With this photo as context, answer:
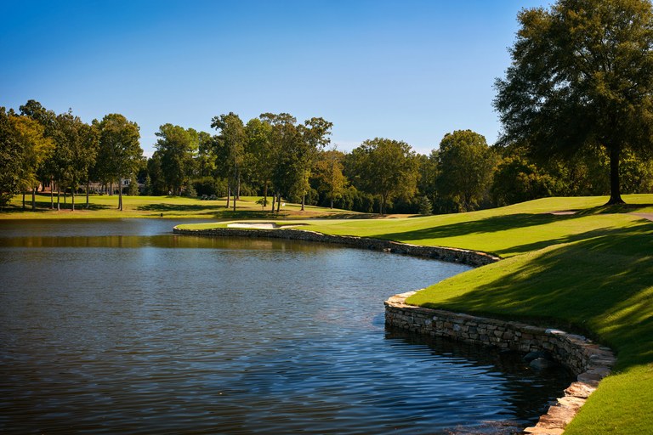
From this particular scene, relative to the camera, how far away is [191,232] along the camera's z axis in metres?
61.4

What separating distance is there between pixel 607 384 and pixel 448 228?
3868 cm

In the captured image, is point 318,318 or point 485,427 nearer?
point 485,427

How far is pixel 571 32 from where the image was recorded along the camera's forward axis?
4266 centimetres

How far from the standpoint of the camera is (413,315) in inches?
719

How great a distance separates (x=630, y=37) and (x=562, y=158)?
34.4 feet

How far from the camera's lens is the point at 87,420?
1073 cm

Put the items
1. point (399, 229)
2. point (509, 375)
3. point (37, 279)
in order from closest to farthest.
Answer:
point (509, 375), point (37, 279), point (399, 229)

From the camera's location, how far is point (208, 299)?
23.2 m

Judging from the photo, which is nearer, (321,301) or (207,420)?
(207,420)

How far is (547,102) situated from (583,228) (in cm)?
1292

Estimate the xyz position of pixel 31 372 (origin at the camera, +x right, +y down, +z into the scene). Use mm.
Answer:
(-6994, 3684, 13797)

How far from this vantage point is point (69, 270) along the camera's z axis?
3097 centimetres

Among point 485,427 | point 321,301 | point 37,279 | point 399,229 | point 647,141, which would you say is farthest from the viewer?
point 399,229

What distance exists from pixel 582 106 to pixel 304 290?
28.8 metres

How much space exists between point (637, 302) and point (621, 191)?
218 feet

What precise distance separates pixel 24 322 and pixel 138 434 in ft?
35.5

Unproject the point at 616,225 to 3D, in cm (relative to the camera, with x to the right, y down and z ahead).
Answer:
(1789, 50, 3581)

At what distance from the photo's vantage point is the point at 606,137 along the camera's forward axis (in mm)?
44750

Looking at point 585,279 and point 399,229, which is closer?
point 585,279

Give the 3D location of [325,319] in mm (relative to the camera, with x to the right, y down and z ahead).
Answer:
(-43, 3462, 19641)

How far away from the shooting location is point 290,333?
17719 millimetres

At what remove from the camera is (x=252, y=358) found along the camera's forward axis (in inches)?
594
